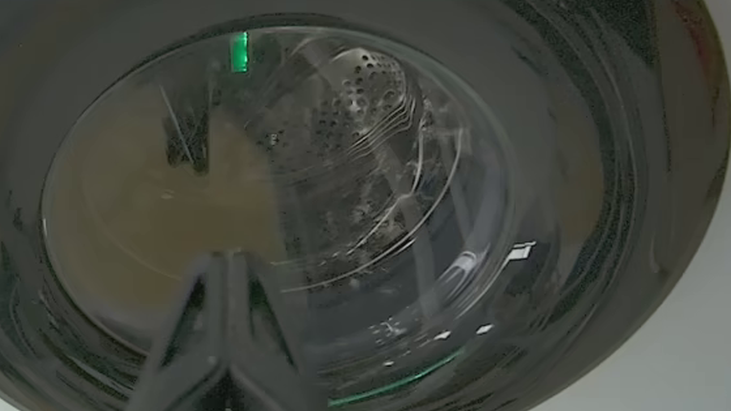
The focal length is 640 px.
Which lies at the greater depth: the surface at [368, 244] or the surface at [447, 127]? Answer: That would be the surface at [368, 244].
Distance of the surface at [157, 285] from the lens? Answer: Roughly 464 mm.
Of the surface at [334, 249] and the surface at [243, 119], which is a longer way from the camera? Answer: The surface at [334, 249] lies farther out.
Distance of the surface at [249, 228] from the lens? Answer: That's 474 mm.
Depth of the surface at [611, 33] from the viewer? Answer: About 356 mm from the camera.
